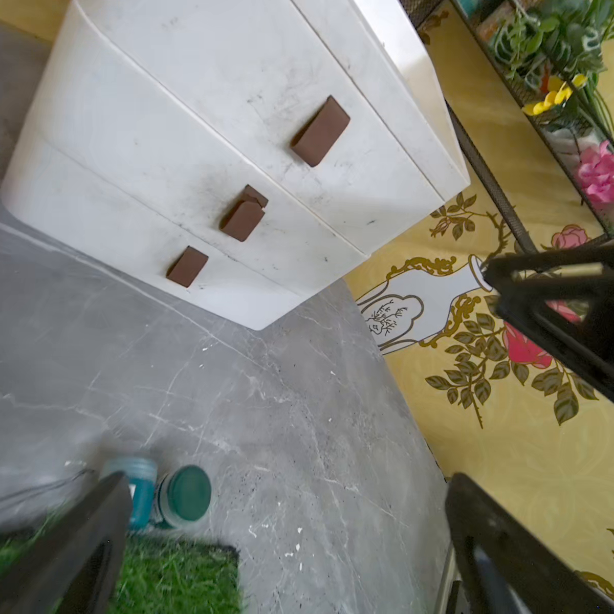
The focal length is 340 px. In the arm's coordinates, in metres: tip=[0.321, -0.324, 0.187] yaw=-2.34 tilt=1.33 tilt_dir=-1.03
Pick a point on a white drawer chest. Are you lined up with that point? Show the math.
White drawer chest: at (180, 94)
Spot straight below the gripper: (47, 564)
Error right in the picture ~ -0.065 m (as if seen from straight overhead; perspective puts the point's pixel right of the landing spot)
Error up in the picture ~ 0.193 m
Picture right, in the arm's axes = (cos(yaw), sin(yaw)) = (cos(-2.34), sin(-2.34)) = (-0.696, -0.718)
Picture up, in the arm's axes = (-sin(yaw), cos(yaw)) = (0.718, -0.696)
Move = error right * picture right + error up * picture up = -0.065 * (-0.696, -0.718) + 0.193 * (0.718, -0.696) = (0.184, -0.088) m
New position = tip + move = (0.321, -0.324) + (0.184, -0.088) = (0.505, -0.412) m
Length of the move = sqrt(0.184**2 + (-0.088)**2) = 0.204 m
Lined up (within 0.02 m)? 0.204 >= 0.02, so no
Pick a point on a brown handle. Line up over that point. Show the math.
Brown handle: at (313, 141)
Spot straight below the gripper: (47, 564)
Error right in the picture ~ 0.009 m
Error up in the picture ~ 0.191 m
Picture right, in the arm's axes = (cos(yaw), sin(yaw)) = (cos(-2.34), sin(-2.34)) = (-0.696, -0.718)
Picture up, in the arm's axes = (-sin(yaw), cos(yaw)) = (0.718, -0.696)
Move = error right * picture right + error up * picture up = 0.009 * (-0.696, -0.718) + 0.191 * (0.718, -0.696) = (0.131, -0.139) m
New position = tip + move = (0.321, -0.324) + (0.131, -0.139) = (0.452, -0.463) m
Length of the move = sqrt(0.131**2 + (-0.139)**2) = 0.191 m
Lined up before the move (within 0.02 m)? 0.191 >= 0.02, so no
